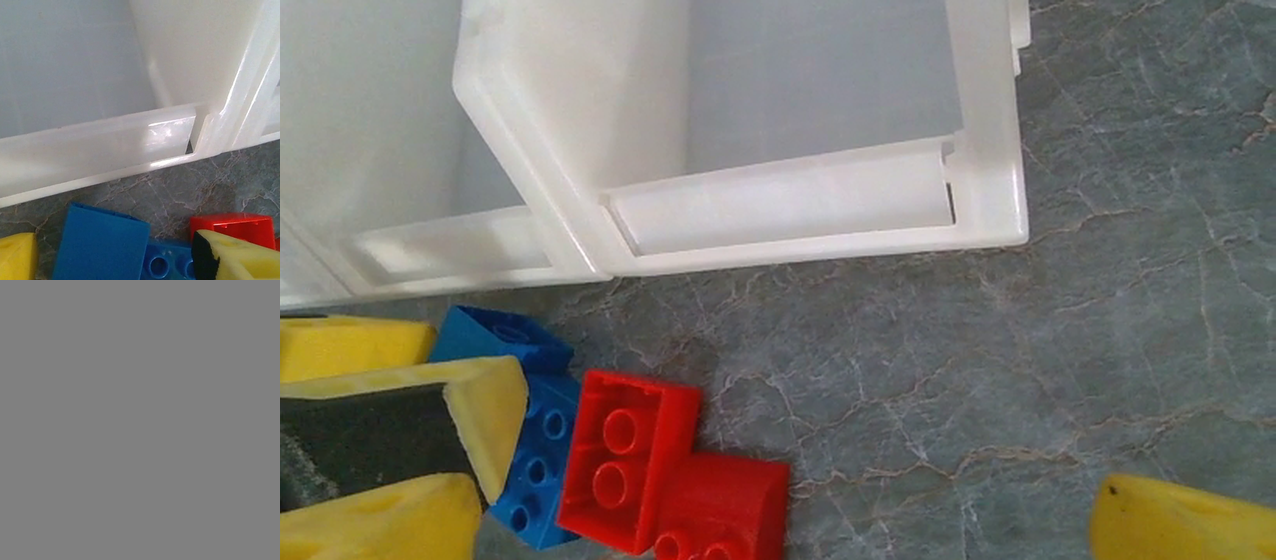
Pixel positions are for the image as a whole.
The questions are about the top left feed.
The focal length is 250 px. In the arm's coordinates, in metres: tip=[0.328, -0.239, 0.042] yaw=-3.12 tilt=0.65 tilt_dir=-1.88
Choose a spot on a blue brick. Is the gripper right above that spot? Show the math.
Blue brick: at (97, 253)
Spot straight below the gripper: (113, 244)
Gap right in the image ~ -0.007 m
Gap up in the image ~ -0.003 m
Image right, in the arm's axes = (cos(yaw), sin(yaw)) = (cos(-3.12), sin(-3.12)) = (-1.000, -0.022)
Image up, in the arm's axes = (-sin(yaw), cos(yaw)) = (0.022, -1.000)
Move = gap right * image right + gap up * image up = -0.007 * (-1.000, -0.022) + (-0.003) * (0.022, -1.000) = (0.007, 0.003) m
New position = tip + move = (0.328, -0.239) + (0.007, 0.003) = (0.335, -0.236) m
Distance to move = sqrt(0.007**2 + 0.003**2) = 0.008 m
Lined up (within 0.02 m)? 0.008 < 0.02, so yes
